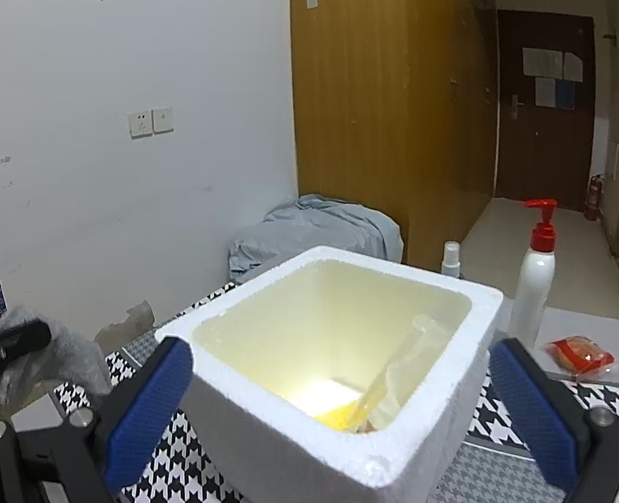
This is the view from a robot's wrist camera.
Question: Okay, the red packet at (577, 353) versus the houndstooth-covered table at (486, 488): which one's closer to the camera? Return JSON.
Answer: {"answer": "houndstooth-covered table"}

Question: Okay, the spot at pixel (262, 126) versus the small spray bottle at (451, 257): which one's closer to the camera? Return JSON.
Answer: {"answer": "small spray bottle at (451, 257)"}

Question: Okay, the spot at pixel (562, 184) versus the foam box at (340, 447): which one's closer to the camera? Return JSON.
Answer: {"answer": "foam box at (340, 447)"}

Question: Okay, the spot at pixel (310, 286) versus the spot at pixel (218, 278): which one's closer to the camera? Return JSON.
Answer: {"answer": "spot at pixel (310, 286)"}

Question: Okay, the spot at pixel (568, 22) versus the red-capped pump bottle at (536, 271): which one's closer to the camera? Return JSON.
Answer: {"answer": "red-capped pump bottle at (536, 271)"}

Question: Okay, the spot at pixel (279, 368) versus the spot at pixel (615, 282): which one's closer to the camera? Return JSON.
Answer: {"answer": "spot at pixel (279, 368)"}

